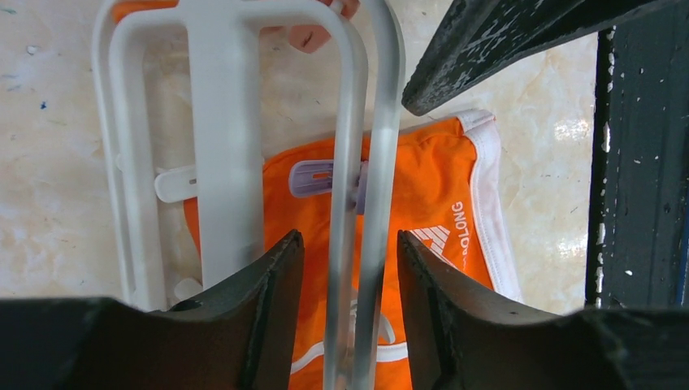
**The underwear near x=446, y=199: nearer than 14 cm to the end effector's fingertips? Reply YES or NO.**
YES.

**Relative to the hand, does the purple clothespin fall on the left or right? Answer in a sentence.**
Measured against the claw, the purple clothespin lies left.

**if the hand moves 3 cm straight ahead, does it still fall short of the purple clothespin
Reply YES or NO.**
NO.

